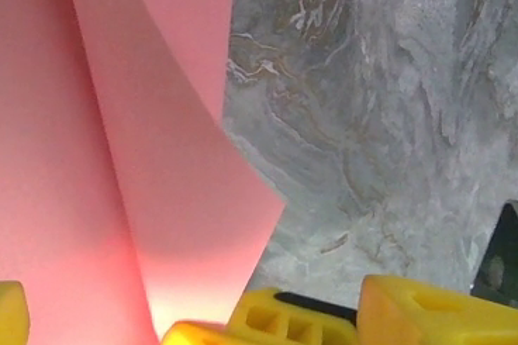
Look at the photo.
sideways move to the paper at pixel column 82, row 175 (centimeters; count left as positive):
+3.0
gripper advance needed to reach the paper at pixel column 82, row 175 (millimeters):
61
